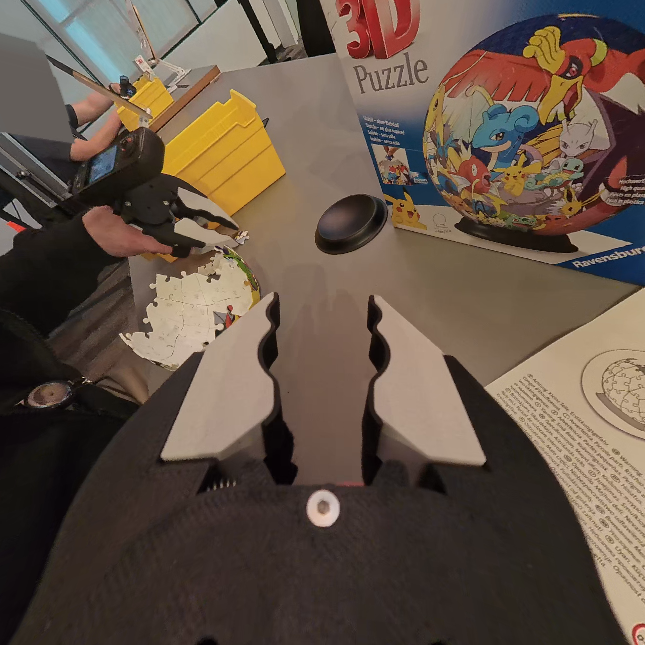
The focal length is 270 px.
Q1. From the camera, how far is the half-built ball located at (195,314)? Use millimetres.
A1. That's 312 millimetres.

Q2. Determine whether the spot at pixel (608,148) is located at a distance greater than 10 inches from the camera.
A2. no

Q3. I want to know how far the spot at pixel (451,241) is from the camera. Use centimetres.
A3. I'd say 25.0 centimetres.

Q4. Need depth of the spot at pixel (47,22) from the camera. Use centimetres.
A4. I'd say 302.0 centimetres.

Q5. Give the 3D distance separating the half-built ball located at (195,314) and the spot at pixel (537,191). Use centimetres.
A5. That's roughly 32.2 centimetres.

